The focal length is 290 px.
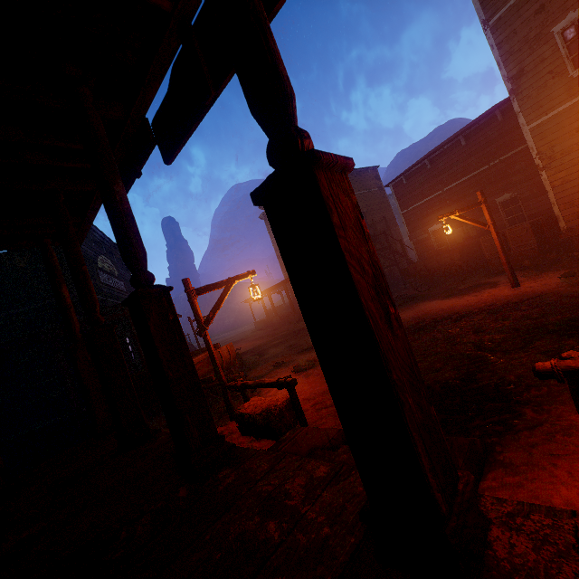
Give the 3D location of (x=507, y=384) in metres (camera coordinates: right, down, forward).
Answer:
(3.05, 1.34, 4.06)

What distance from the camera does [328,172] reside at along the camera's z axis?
1156 mm

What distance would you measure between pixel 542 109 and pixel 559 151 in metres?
1.54

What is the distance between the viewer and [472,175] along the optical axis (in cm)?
1495

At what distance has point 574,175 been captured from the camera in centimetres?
966

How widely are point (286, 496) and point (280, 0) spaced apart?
3.11 meters

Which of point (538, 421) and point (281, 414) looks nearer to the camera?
point (538, 421)

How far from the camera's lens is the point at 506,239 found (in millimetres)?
12922

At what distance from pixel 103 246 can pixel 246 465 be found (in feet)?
56.8

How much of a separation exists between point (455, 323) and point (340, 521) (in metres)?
7.77

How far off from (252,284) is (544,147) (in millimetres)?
11406

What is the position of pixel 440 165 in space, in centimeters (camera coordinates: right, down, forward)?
(844, -697, 1622)

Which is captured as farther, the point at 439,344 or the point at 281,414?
the point at 439,344

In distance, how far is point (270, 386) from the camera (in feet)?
16.6

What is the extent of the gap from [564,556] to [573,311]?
22.1 ft

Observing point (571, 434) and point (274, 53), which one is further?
point (571, 434)

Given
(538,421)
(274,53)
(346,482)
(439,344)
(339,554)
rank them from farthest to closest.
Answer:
(439,344)
(538,421)
(346,482)
(339,554)
(274,53)

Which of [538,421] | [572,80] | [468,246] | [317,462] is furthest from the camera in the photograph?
[468,246]

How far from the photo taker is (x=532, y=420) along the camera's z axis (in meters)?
3.20

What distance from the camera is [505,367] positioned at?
455cm

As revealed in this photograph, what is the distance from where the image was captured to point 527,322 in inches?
239

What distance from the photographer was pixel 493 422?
133 inches

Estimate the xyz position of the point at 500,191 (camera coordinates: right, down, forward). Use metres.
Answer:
(10.29, -4.78, 14.10)
